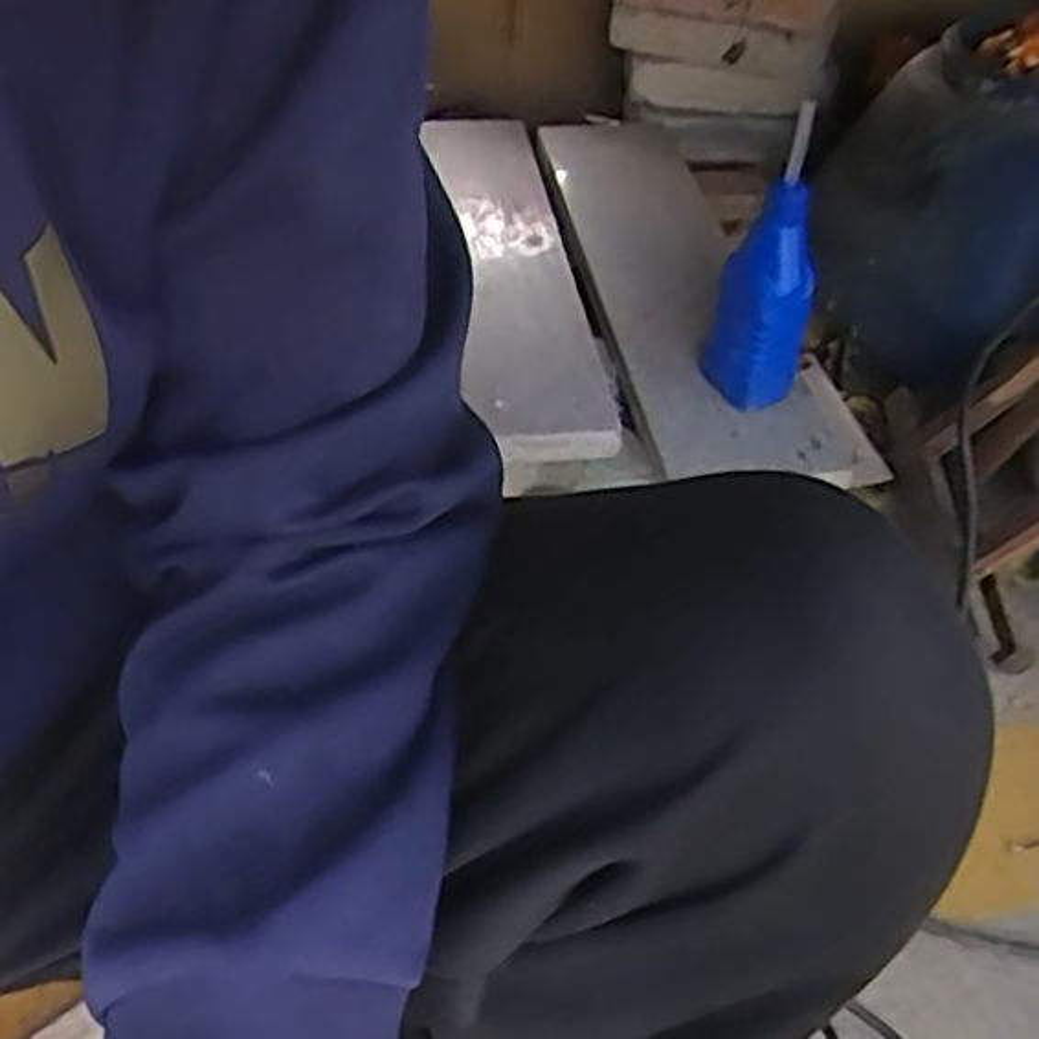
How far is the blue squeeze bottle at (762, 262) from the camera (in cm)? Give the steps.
Edge pixels: (814, 102), (735, 408)
Real size ≈ 23.2 cm
Size in pixels = sqrt((814 - 735)^2 + (408 - 102)^2) = 316 px
Focal length ≈ 1090 px
Depth = focal length * real size / size in pixels = 1090 * 23.2 / 316 = 80.0 cm
